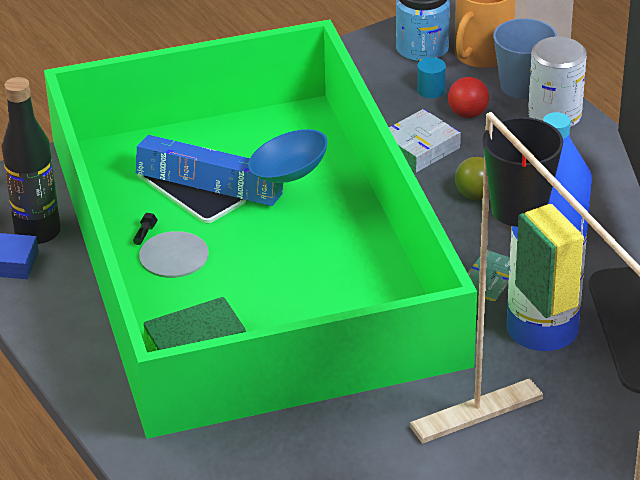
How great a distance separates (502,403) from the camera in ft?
7.533

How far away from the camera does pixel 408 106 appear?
2775 millimetres

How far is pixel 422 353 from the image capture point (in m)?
2.322

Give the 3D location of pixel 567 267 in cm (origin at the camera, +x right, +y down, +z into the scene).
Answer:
(24.2, 2.7, 193.3)

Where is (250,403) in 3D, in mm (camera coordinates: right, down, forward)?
(-81, 189, 2293)

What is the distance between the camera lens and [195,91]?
8.944 feet

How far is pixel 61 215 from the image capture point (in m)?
2.601

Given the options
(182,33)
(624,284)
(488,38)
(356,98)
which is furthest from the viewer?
(182,33)

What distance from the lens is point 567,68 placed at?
265.6 centimetres

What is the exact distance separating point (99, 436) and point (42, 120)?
2106 mm

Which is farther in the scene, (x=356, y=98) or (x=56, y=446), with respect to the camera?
(x=56, y=446)

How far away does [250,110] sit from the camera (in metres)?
2.770

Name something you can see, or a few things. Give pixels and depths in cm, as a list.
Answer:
- mug (479, 29): 280.4 cm
- coaster (173, 254): 252.4 cm

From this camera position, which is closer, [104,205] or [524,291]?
[524,291]

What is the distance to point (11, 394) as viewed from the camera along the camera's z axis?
11.951ft

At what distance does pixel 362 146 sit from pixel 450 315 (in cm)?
41.3

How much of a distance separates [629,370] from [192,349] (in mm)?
523

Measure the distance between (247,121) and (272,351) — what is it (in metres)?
0.579
